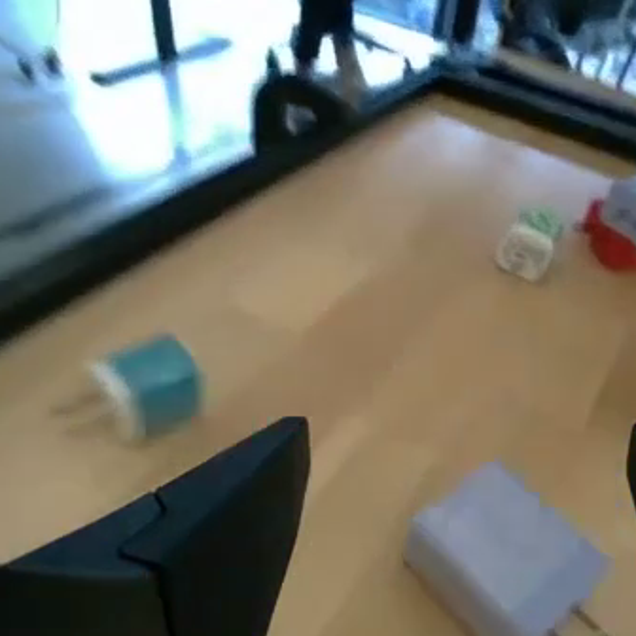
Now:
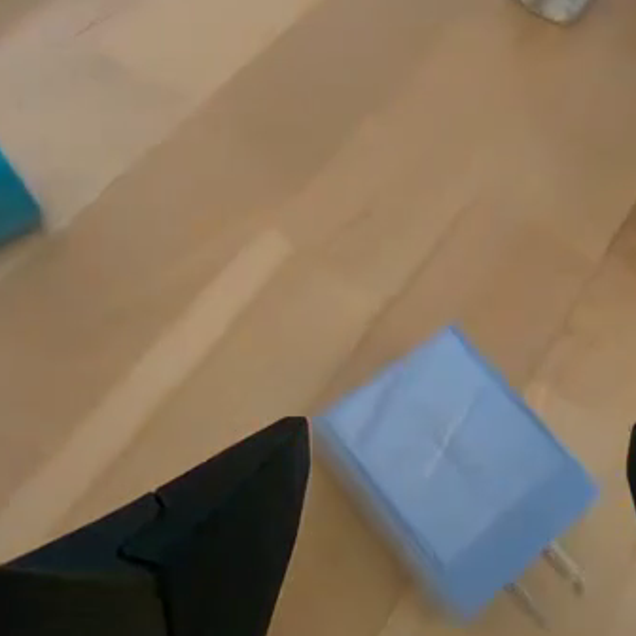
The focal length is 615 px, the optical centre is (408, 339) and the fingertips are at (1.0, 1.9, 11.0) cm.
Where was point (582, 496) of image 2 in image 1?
[599, 568]
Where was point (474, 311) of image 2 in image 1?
[503, 457]
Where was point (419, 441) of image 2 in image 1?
[484, 529]
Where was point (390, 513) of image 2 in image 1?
[470, 577]
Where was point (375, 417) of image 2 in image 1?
[453, 514]
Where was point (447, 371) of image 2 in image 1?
[496, 486]
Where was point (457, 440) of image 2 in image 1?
[509, 528]
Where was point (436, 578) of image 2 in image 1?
[503, 625]
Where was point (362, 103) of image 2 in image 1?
[408, 332]
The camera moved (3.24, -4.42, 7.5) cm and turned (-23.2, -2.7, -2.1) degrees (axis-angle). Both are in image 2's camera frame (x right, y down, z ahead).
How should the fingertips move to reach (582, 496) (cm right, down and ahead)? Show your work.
Match in image 1: (599, 568)
Lens distortion: small
Without the rotation = (599, 568) rotated by (23.2, 2.7, 2.1) degrees = (614, 317)
Disparity in y = 317 − 496 = -179 px
Pixels from centre = 317 − 339 = -22 px
Depth = (focal length × move down − pixels from centre × move ahead) ÷ disparity = (615 × (-4.42) − (-22) × 7.5) ÷ (-179) = (-2718.3 − (-165)) ÷ (-179) = -2553.3 ÷ (-179) = 14.3 cm
Right of the camera = (x − centre x) × depth ÷ focal length = (582 − 408) × 14.3 ÷ 615 = 4.0 cm
Down from the camera = (y − centre y) × depth ÷ focal length = (496 − 339) × 14.3 ÷ 615 = 3.7 cm
From the fingertips = (right, down, depth) − fingertips = (4.0, 3.7, 14.3) − (1.0, 1.9, 11.0) = (3.0, 1.8, 3.3) cm
Between the fingers? no
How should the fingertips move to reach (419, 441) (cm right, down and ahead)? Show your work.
Match in image 1: (484, 529)
Lens distortion: small
Without the rotation = (484, 529) rotated by (23.2, 2.7, 2.1) degrees = (508, 277)
Disparity in y = 277 − 441 = -164 px
Pixels from centre = 277 − 339 = -62 px
Depth = (focal length × move down − pixels from centre × move ahead) ÷ disparity = (615 × (-4.42) − (-62) × 7.5) ÷ (-164) = (-2718.3 − (-465)) ÷ (-164) = -2253.3 ÷ (-164) = 13.7 cm
Right of the camera = (x − centre x) × depth ÷ focal length = (419 − 408) × 13.7 ÷ 615 = 0.2 cm
Down from the camera = (y − centre y) × depth ÷ focal length = (441 − 339) × 13.7 ÷ 615 = 2.3 cm
From the fingertips = (right, down, depth) − fingertips = (0.2, 2.3, 13.7) − (1.0, 1.9, 11.0) = (-0.8, 0.4, 2.7) cm
Between the fingers? no
